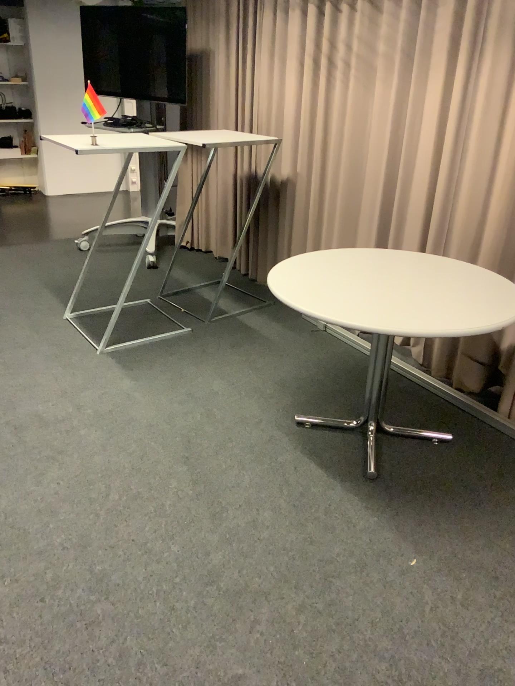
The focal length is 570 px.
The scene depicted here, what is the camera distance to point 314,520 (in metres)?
2.05

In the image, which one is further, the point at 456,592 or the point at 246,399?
the point at 246,399

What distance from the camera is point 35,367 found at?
9.92 ft

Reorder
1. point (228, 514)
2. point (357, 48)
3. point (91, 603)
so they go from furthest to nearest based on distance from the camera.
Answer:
point (357, 48) > point (228, 514) > point (91, 603)

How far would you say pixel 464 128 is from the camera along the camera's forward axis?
2623mm

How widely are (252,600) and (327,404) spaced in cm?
120

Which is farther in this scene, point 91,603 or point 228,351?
point 228,351

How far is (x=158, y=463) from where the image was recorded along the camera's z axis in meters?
2.32

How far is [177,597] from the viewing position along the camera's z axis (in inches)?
68.0

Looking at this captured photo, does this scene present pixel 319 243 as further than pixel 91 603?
Yes

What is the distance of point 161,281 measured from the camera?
4277 mm

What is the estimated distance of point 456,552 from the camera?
1.93 m

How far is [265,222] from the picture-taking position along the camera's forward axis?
4.16 m

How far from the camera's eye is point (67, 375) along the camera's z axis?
2.96 m

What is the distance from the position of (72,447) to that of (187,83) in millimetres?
3072

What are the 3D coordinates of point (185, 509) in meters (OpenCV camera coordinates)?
(-0.26, 0.64, 2.08)

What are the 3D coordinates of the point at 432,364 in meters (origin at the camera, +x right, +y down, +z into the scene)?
(0.95, 0.16, 3.07)

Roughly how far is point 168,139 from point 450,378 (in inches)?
81.0

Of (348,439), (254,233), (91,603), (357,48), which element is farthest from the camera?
(254,233)

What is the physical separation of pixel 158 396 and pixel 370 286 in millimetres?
1199

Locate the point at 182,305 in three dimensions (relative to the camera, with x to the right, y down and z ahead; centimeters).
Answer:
(-51, -21, 389)

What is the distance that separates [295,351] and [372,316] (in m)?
1.40

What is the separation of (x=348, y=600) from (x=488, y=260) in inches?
67.4
